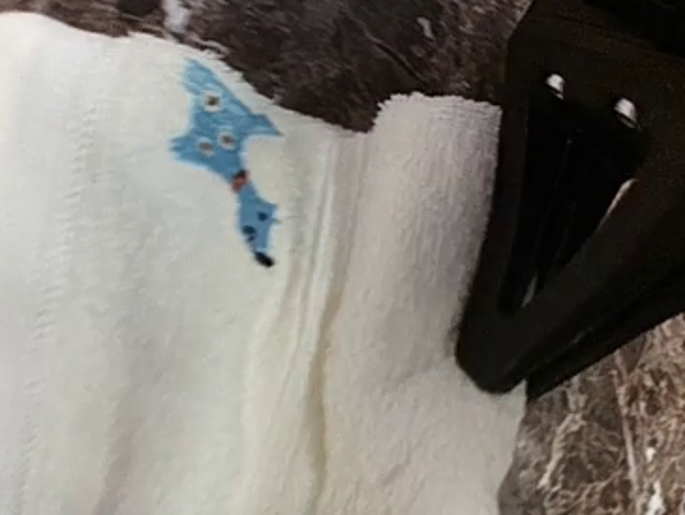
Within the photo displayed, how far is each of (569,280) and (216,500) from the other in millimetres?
81

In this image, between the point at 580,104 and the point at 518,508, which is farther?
the point at 518,508

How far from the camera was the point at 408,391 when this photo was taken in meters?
0.132

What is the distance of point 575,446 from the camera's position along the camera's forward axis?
0.174 m

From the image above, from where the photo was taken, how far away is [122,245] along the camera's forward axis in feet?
0.404

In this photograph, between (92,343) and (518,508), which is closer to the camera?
(92,343)

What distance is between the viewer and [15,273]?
11.7 centimetres

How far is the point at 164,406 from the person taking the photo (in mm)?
122

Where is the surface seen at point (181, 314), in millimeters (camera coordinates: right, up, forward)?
(-32, -11, 126)

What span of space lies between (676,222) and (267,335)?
84 millimetres

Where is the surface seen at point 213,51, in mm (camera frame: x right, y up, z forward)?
(-36, 59, 176)

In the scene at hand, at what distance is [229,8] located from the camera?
182 millimetres

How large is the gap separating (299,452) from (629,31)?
10.8 cm

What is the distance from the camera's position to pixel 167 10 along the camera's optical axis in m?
0.176

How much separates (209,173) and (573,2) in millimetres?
85

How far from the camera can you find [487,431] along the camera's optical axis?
0.129m

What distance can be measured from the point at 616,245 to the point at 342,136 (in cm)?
8.7

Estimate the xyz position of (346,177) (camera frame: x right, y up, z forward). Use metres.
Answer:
(0.001, 0.020, 0.162)

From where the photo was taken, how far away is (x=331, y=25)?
0.627 feet

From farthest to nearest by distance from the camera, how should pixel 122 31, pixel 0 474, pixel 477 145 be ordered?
pixel 122 31 → pixel 477 145 → pixel 0 474

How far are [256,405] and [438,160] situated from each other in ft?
0.223

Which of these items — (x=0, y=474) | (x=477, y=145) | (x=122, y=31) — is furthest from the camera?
(x=122, y=31)
